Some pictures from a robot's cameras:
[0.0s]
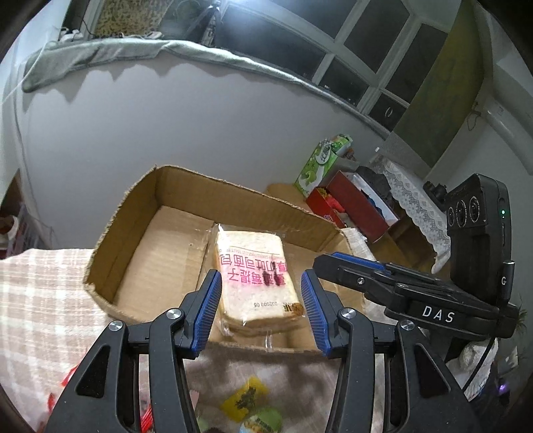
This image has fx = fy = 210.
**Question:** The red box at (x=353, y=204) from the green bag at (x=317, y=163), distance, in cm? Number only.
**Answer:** 22.4

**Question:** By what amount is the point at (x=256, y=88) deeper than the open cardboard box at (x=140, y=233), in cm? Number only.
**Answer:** 29.8

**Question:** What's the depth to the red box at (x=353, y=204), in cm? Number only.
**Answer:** 74.6

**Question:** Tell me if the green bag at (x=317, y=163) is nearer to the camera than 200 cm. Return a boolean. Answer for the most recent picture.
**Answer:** true

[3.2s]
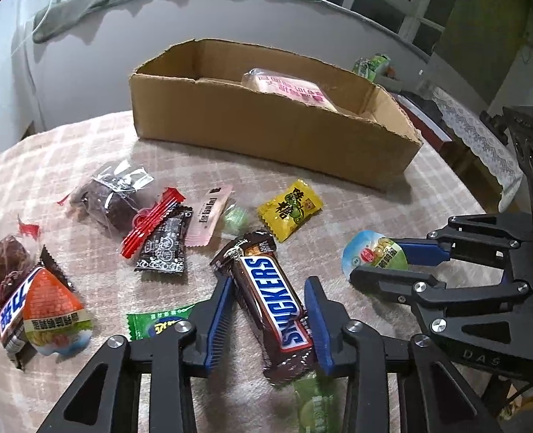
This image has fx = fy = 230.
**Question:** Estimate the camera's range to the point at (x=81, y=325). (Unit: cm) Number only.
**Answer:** 8.0

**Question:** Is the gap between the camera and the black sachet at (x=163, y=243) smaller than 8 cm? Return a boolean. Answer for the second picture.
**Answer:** false

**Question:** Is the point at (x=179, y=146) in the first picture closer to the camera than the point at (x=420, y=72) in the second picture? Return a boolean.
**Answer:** true

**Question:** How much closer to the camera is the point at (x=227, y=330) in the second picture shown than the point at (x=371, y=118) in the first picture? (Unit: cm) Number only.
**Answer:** 155.7

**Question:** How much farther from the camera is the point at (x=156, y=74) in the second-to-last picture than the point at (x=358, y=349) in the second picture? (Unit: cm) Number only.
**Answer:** 28.1

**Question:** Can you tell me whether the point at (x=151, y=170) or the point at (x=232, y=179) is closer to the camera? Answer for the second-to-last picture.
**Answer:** point at (x=151, y=170)

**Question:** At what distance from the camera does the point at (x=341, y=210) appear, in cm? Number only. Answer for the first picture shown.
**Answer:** 78.4

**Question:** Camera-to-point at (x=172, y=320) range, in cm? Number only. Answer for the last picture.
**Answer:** 10.0

